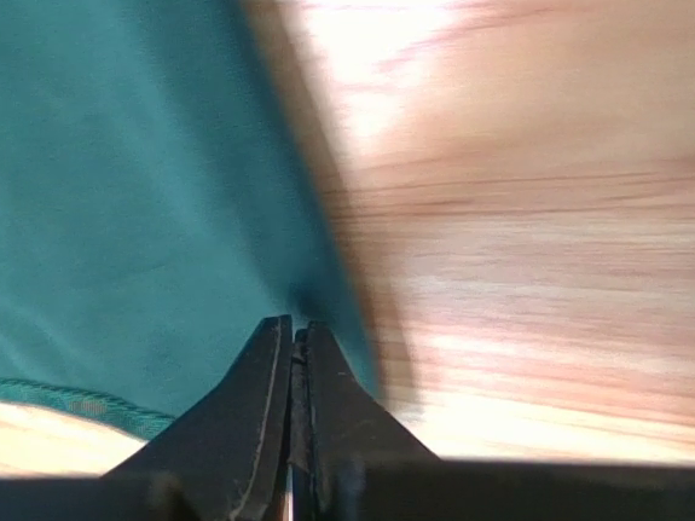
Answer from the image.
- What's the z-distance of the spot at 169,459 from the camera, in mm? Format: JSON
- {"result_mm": 81}
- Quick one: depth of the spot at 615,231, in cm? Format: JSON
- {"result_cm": 12.7}
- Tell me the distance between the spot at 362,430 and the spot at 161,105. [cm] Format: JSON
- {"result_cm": 8.0}
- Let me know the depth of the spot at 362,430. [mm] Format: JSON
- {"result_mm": 91}
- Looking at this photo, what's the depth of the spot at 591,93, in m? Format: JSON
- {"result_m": 0.114}
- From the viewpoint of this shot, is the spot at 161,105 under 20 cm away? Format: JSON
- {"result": true}
